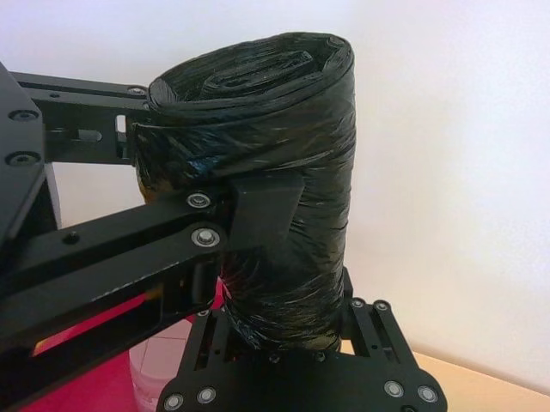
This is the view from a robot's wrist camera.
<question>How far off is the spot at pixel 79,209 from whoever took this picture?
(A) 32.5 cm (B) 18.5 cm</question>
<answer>A</answer>
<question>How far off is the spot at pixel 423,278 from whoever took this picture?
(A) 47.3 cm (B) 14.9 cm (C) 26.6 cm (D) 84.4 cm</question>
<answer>C</answer>
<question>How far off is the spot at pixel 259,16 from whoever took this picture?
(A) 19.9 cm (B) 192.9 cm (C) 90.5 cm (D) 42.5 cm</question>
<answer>A</answer>
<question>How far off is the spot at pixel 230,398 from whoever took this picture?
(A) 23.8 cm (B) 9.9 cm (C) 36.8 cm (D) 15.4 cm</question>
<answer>B</answer>
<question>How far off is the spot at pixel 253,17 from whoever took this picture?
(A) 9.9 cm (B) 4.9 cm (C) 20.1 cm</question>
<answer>C</answer>
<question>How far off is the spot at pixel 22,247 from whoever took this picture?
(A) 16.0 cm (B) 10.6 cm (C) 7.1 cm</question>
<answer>C</answer>
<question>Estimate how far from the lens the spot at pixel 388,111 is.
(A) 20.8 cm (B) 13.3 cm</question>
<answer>A</answer>
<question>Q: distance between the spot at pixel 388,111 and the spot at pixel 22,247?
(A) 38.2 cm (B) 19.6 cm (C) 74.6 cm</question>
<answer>B</answer>
